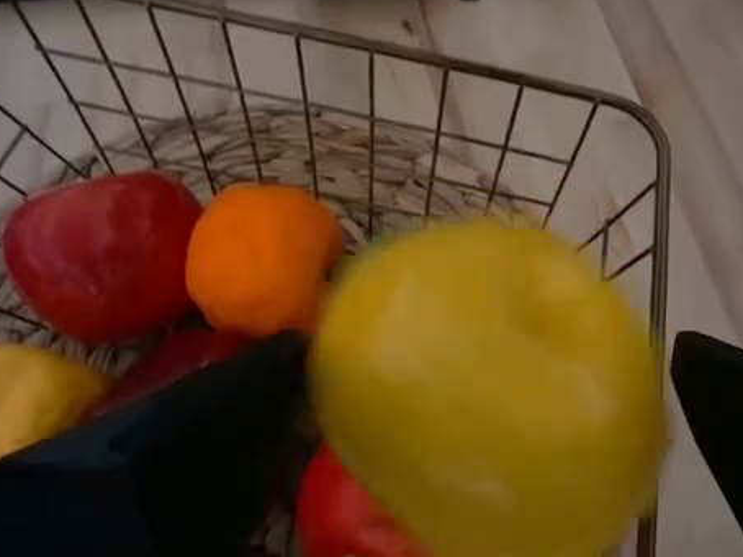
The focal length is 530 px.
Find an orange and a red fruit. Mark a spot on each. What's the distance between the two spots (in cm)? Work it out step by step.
Orange: pixel (267, 244), depth ≈ 21.7 cm
Red fruit: pixel (95, 236), depth ≈ 21.1 cm
Offset in the image plane ≈ 6.7 cm
Depth offset = 21.7 - 21.1 = 0.6 cm
Distance = √(offset in the image plane² + depth offset²) = √(6.7² + 0.6²) = 6.7 cm
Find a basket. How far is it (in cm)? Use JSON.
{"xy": [393, 171], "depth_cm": 32.0}
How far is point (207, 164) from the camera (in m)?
0.300
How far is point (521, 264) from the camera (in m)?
0.104
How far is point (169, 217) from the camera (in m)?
0.226
